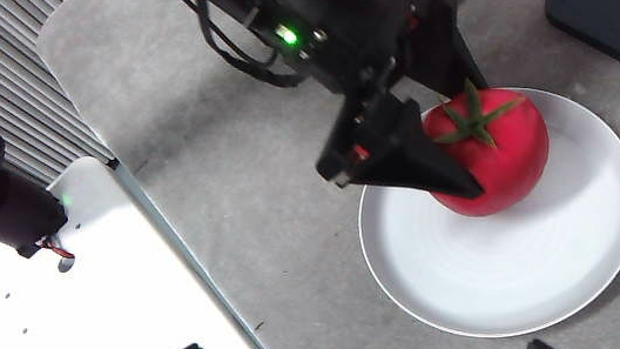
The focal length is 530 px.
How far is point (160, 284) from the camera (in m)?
0.455
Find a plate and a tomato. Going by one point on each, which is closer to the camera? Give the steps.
Plate: at (511, 273), depth ≈ 35.1 cm
Tomato: at (494, 133), depth ≈ 31.3 cm
Compare the depths: 31.3 < 35.1
Answer: tomato
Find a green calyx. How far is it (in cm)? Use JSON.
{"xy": [471, 126], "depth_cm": 31.3}
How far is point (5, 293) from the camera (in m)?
0.516
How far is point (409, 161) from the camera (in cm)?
28.7
